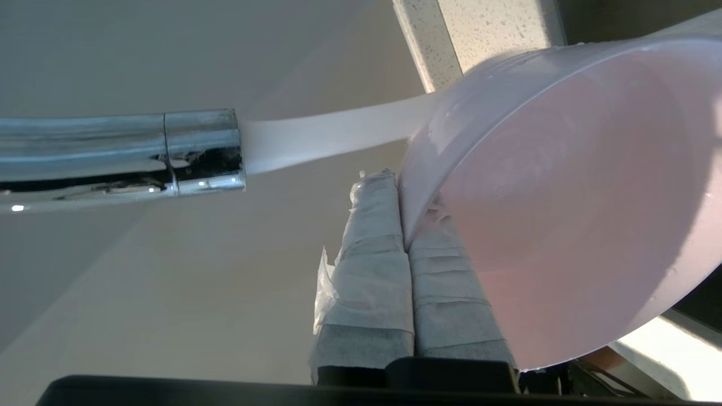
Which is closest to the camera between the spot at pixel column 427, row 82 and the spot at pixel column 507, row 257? The spot at pixel column 507, row 257.
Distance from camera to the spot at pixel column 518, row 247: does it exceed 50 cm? No.
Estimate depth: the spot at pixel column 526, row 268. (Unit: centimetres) 20.7 cm.
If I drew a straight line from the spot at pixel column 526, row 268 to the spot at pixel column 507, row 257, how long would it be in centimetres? 1.2 cm.
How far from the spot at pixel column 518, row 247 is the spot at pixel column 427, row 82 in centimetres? 32.5 cm.
